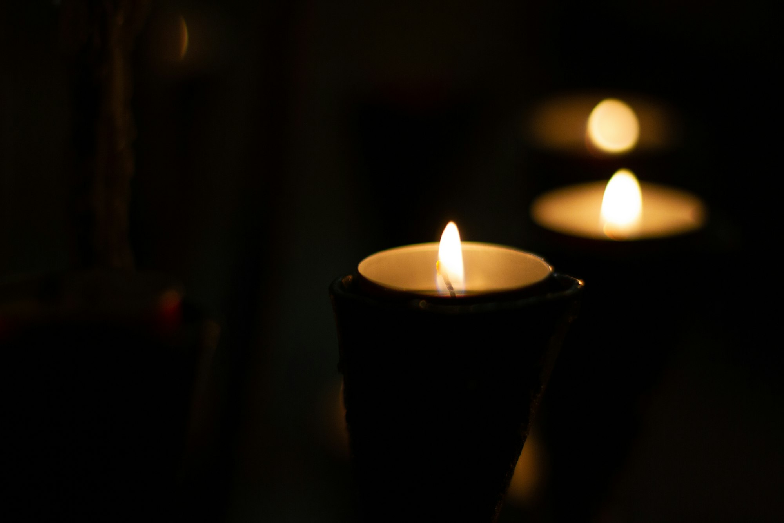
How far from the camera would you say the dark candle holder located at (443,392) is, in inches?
6.9

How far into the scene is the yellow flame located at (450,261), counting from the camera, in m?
0.197

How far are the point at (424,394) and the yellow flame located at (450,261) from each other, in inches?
1.3

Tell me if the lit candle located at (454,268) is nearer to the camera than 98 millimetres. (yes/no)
No

